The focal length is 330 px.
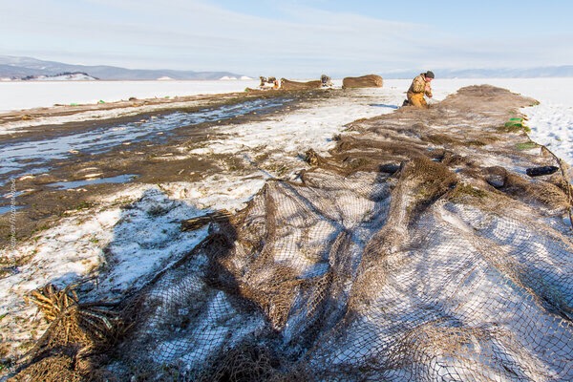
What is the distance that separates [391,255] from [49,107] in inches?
809

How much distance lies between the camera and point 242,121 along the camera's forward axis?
37.7 ft

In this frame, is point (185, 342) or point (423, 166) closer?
point (185, 342)

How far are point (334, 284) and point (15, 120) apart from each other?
15456 millimetres

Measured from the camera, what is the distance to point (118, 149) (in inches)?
311

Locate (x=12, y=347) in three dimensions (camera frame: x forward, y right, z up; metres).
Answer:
(2.34, -1.92, -1.10)

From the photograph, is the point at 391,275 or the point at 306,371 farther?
the point at 391,275

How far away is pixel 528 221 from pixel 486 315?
5.07 feet

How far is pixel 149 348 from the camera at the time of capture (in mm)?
2182

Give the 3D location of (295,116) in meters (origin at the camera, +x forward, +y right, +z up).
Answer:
(12.28, 0.33, 2.76)

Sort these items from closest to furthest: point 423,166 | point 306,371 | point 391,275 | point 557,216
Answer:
point 306,371, point 391,275, point 557,216, point 423,166

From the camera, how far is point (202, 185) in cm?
537

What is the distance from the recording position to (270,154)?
7055mm

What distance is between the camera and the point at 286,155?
6934mm

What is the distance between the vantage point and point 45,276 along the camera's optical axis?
3.13 m

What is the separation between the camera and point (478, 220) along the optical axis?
3.49 meters

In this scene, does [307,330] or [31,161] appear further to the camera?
[31,161]

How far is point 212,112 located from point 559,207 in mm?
13075

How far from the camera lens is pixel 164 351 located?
85.4 inches

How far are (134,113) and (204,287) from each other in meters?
13.8

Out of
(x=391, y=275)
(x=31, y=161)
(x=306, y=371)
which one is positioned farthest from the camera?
(x=31, y=161)

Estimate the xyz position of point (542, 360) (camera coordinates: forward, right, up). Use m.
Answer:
(1.87, 1.44, -0.95)

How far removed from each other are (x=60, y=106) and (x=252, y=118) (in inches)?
489
